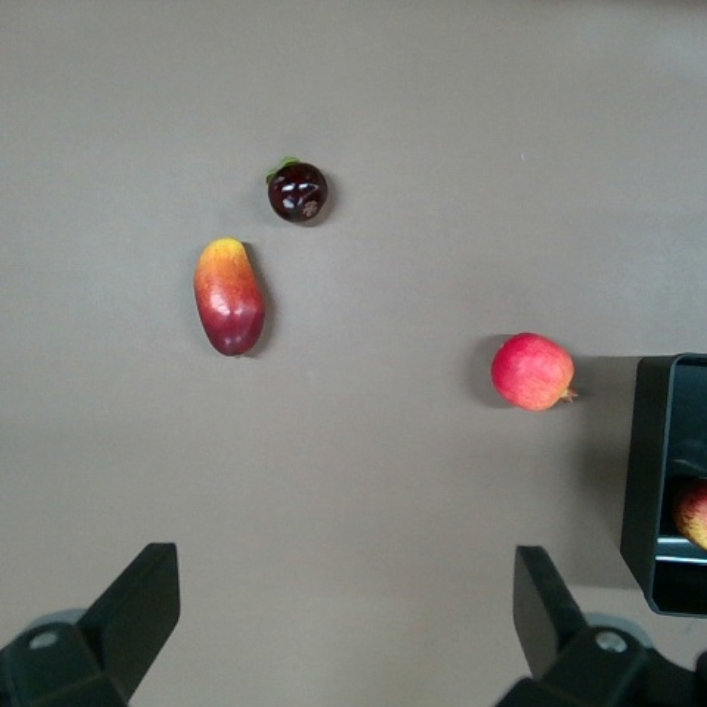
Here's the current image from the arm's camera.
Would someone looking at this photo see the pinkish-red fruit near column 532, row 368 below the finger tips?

No.

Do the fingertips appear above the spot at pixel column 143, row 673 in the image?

Yes.

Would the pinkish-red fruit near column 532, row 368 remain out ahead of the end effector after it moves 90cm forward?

No.

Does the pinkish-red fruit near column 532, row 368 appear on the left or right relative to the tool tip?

right

